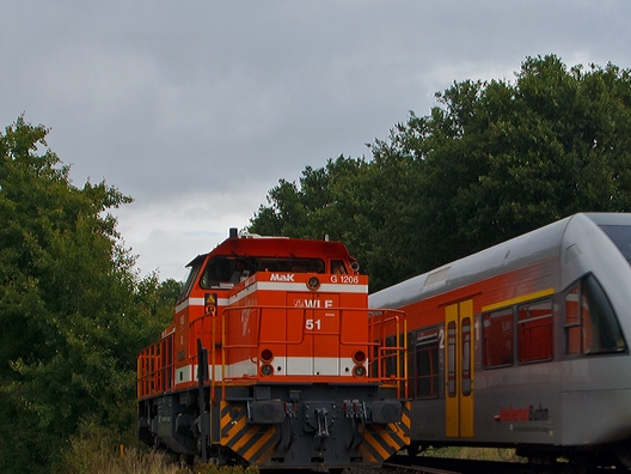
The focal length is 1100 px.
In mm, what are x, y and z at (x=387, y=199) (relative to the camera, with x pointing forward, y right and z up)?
(44337, 2941, 1515)

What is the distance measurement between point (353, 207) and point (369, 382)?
1402 inches

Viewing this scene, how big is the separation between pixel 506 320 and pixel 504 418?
1457mm

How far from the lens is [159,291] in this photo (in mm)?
26202

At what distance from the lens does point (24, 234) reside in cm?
2555

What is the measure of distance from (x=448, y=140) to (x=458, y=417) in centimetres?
1988

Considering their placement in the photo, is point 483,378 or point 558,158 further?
point 558,158

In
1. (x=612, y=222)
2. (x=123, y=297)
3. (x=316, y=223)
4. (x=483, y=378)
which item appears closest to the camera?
(x=612, y=222)

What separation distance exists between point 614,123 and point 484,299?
1989cm

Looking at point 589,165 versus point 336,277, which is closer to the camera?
point 336,277

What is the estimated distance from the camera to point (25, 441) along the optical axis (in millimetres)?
25977

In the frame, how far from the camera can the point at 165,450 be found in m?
20.7

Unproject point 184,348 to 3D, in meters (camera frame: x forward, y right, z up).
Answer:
(17.45, -2.05, -1.77)

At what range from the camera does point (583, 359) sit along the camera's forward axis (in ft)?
45.1

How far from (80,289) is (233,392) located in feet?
33.5

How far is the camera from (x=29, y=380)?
25.1m

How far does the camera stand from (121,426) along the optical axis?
23.5m

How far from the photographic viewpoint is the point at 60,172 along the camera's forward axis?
3032cm

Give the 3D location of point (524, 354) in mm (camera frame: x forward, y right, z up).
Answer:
(15514, 2992, -1689)

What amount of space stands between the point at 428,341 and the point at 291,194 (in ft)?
180

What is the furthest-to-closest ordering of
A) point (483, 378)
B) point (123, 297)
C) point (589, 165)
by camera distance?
point (589, 165), point (123, 297), point (483, 378)

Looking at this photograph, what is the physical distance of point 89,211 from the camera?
27994 mm

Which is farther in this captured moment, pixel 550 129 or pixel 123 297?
pixel 550 129
